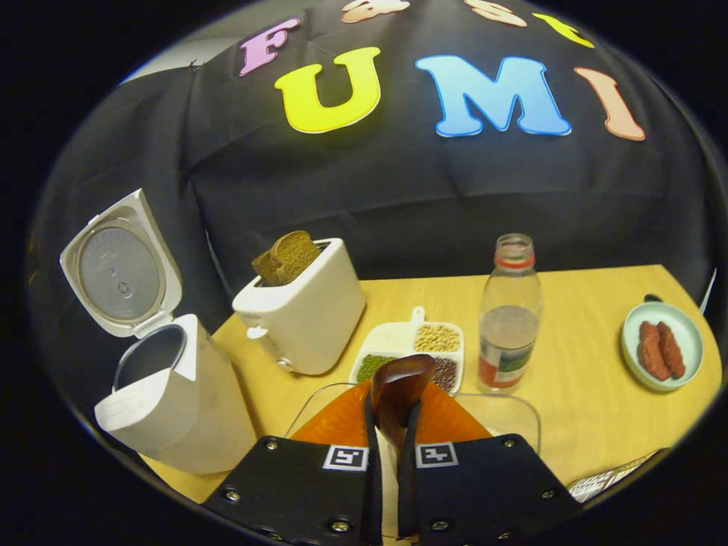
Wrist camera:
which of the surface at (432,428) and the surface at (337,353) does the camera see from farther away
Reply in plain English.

My answer is the surface at (337,353).

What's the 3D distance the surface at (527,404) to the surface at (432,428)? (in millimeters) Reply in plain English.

Estimated: 237mm.

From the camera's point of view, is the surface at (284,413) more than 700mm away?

no

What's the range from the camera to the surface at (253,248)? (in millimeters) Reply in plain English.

The camera is 727mm from the surface at (253,248).

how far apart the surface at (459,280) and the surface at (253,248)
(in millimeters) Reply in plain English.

Somewhere around 615mm.

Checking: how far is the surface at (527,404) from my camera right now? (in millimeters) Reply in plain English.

It's about 208mm away.

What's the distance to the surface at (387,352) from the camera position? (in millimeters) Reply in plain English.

Maybe 368mm.

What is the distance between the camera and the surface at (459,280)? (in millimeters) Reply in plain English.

Maybe 502mm.

